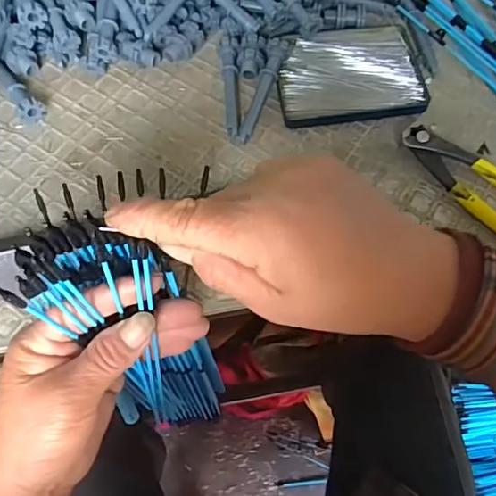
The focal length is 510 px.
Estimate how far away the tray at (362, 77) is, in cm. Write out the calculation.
Opposite edges: (276, 84), (419, 67)
True size: about 12.9 cm
Apparent size = sqrt((419 - 276)^2 + (84 - 67)^2) = 144 px
Depth = focal length * true size / apparent size = 510 * 12.9 / 144 = 45.7 cm
